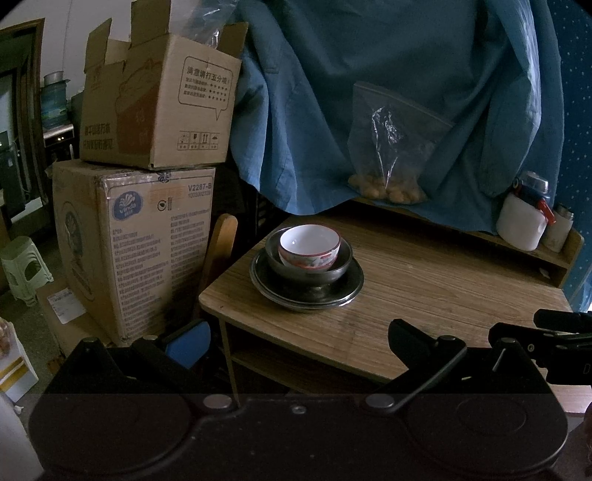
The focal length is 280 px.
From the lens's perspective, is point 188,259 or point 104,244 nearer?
point 104,244

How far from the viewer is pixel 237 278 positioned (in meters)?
0.396

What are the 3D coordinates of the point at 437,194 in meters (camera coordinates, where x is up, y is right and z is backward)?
(0.130, 0.316, -0.549)

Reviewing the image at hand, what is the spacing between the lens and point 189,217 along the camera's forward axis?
39.9 centimetres

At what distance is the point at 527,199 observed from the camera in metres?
0.381

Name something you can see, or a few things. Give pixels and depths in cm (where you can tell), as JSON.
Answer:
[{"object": "wooden table", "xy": [426, 289], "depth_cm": 41.1}, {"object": "white jug", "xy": [522, 218], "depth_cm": 39.8}, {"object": "dark metal bowl", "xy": [335, 267], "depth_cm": 36.1}, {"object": "stool", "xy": [22, 266]}]

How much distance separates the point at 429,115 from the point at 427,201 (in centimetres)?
19.2

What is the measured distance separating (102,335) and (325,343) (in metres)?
0.371

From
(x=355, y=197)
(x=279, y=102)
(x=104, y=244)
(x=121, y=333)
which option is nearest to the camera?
(x=104, y=244)

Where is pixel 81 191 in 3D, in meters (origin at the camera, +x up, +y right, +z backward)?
(0.084, -0.295, -0.287)

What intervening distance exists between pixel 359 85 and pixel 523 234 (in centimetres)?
42.4

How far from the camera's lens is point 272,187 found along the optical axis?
0.486m

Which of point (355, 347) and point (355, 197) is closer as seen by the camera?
point (355, 347)

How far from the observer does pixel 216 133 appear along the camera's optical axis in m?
0.390

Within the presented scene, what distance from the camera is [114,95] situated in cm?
29.4

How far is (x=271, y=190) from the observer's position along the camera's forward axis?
1.607 ft

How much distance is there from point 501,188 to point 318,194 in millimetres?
391

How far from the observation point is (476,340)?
1.016ft
